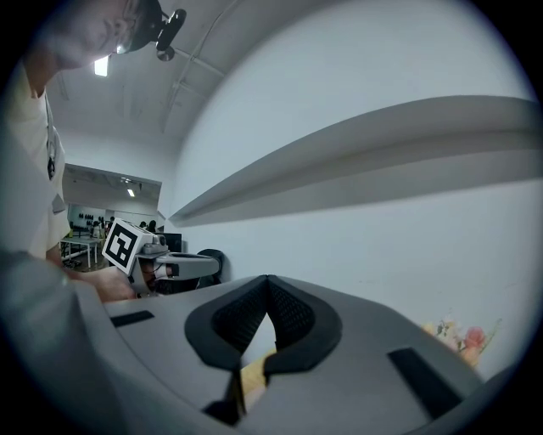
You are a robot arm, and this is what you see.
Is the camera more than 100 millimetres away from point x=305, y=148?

Yes

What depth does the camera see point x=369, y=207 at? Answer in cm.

Roughly 30.8 centimetres.

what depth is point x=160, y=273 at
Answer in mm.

About 153 millimetres from the camera.

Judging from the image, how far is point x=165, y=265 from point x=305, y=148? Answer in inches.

About 15.8 inches.

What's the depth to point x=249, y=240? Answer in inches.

Approximately 24.8 inches.

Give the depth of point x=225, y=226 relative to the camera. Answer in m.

Depth: 0.805 metres.

